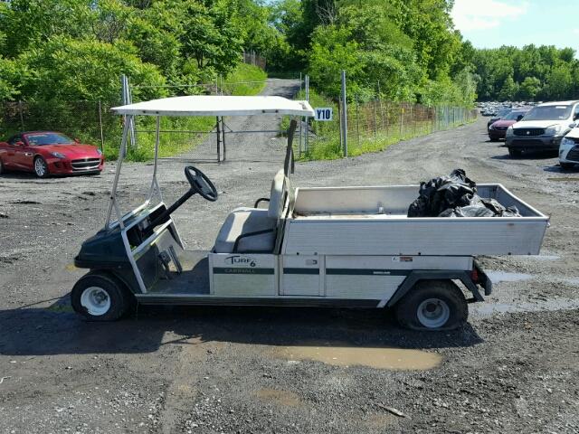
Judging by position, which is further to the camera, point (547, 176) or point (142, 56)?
point (142, 56)

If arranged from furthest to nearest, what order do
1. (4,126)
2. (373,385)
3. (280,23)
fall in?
(280,23) > (4,126) > (373,385)

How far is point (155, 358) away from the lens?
16.2 feet

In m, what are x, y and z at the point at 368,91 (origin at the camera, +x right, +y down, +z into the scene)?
(4.26, -6.74, 30.47)

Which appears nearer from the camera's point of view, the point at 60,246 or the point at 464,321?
the point at 464,321

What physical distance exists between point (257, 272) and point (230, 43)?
28.2 meters

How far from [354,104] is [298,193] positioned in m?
16.7

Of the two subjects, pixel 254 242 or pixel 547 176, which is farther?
pixel 547 176

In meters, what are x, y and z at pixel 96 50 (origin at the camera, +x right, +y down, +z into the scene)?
(-7.12, -6.15, 20.89)

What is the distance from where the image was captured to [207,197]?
19.0 feet

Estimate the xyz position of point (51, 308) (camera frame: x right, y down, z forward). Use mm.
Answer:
(-2603, 1003, 6188)

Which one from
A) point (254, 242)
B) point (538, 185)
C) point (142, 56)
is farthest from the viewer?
point (142, 56)

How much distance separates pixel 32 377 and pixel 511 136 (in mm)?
17250

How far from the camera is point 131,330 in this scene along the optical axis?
5527 mm

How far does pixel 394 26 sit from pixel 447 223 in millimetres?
39850

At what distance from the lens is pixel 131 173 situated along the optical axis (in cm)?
1570

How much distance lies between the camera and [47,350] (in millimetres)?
5164

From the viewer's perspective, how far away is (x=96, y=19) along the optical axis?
24984 mm

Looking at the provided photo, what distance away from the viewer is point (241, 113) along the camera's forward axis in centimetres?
494

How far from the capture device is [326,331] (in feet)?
18.0

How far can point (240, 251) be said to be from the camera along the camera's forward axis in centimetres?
532

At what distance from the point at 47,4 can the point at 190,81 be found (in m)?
6.76

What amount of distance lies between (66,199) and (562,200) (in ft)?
33.9
